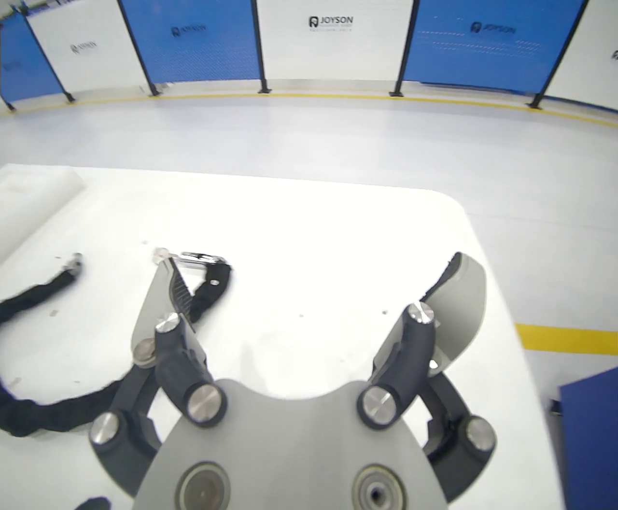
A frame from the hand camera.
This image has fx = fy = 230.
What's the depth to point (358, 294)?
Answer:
It's 27.2 cm away.
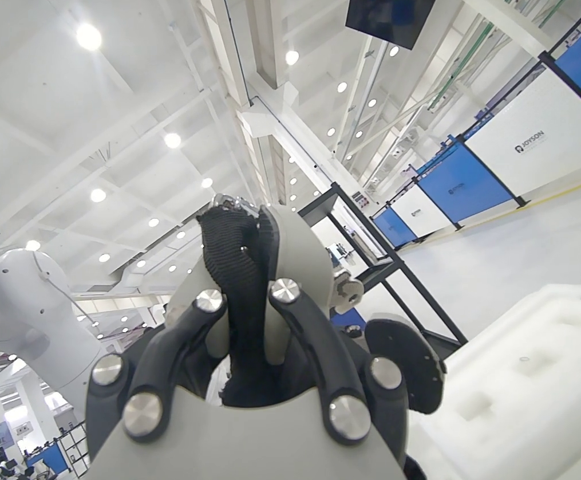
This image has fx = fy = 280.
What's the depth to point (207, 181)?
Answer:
It's 605.9 cm away.
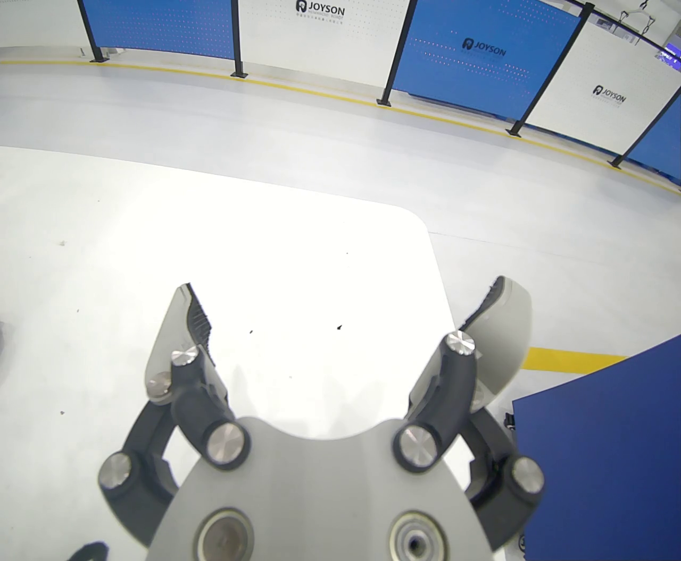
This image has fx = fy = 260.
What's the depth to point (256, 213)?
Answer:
It's 37.2 cm away.
